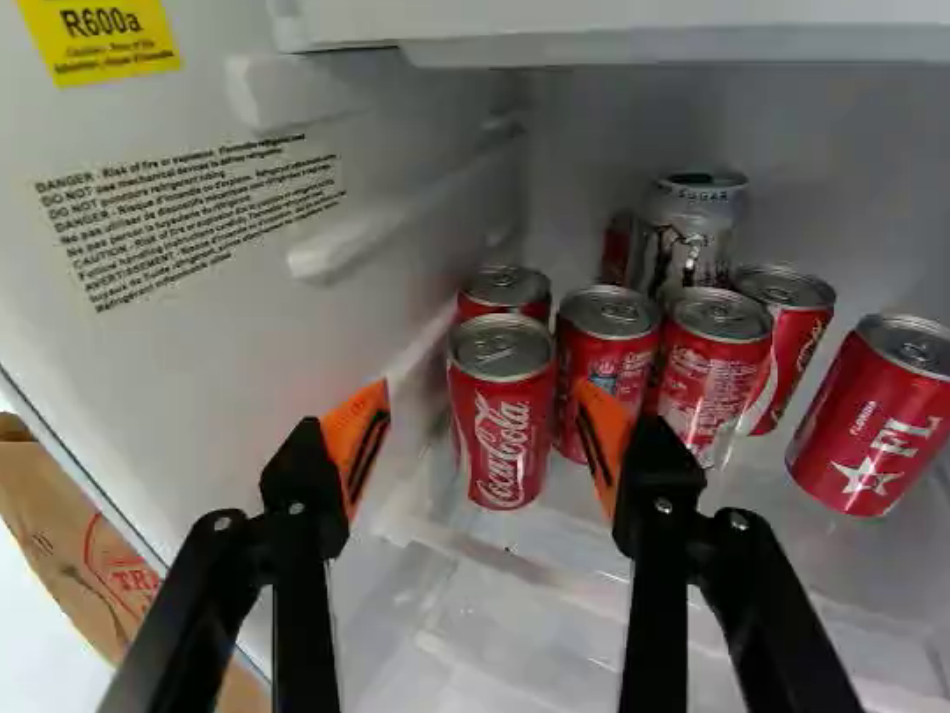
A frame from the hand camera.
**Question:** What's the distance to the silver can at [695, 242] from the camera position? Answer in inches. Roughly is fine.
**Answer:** 10 inches.

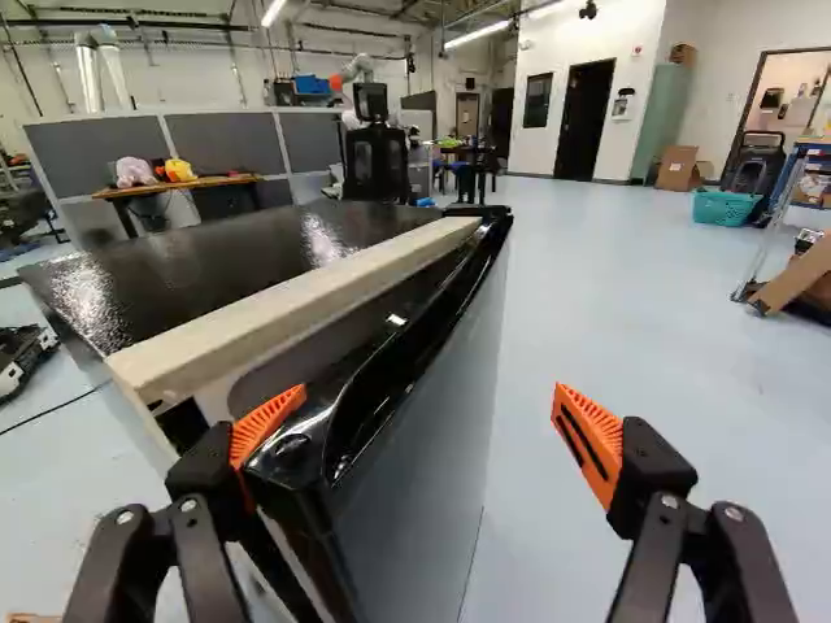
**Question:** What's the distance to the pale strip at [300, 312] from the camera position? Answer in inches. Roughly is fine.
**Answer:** 9 inches.

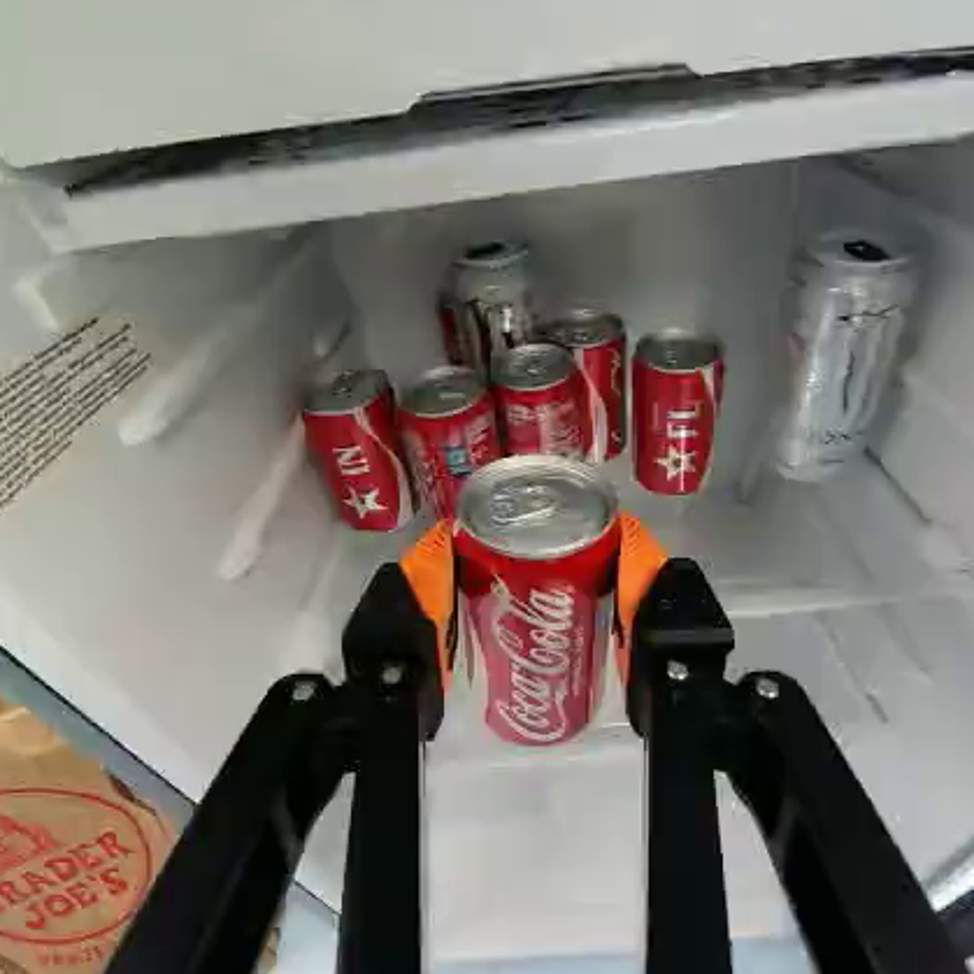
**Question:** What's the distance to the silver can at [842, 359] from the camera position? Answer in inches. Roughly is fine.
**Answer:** 13 inches.

